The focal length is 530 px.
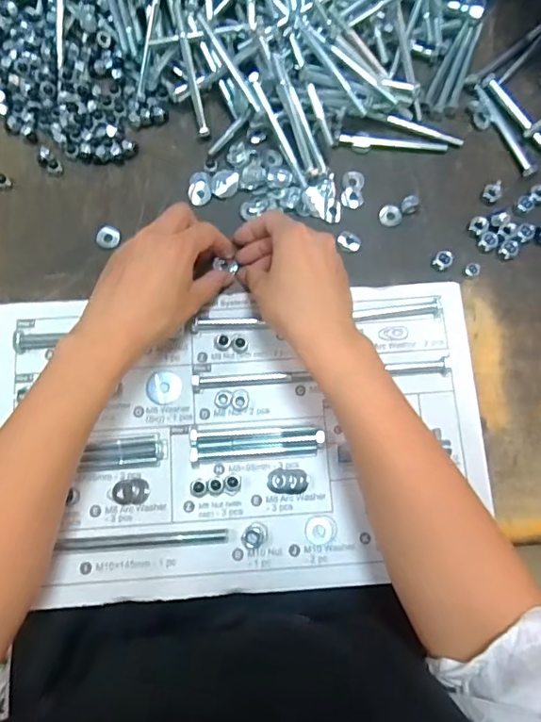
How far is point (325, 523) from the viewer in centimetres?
41.4

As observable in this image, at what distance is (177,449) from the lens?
427 millimetres

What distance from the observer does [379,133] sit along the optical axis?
1.615 feet

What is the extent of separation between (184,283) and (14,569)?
21.9cm

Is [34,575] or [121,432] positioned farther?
[121,432]

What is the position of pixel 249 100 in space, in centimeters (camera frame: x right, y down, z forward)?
(-1.8, -22.6, 45.9)

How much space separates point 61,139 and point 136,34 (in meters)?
0.12

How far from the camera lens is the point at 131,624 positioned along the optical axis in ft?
1.34

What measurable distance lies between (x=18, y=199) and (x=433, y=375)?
39.6 centimetres

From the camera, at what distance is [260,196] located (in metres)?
0.47

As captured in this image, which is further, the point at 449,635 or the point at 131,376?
the point at 131,376

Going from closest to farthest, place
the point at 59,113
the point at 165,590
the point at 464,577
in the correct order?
the point at 464,577 → the point at 165,590 → the point at 59,113

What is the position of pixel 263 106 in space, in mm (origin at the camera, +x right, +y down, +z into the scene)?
(-6, -221, 461)

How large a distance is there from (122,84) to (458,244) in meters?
0.34

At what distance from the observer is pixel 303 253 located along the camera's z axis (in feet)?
1.26

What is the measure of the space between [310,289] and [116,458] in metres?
0.20

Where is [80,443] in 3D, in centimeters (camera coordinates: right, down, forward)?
(-13.0, 5.6, 36.2)

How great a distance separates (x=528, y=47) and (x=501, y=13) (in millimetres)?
63

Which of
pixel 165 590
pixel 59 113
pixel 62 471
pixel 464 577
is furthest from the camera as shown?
pixel 59 113

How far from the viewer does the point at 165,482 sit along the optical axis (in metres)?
0.42

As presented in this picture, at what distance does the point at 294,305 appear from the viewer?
1.223ft

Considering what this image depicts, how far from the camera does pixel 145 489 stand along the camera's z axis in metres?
0.42

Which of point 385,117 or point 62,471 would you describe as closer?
point 62,471
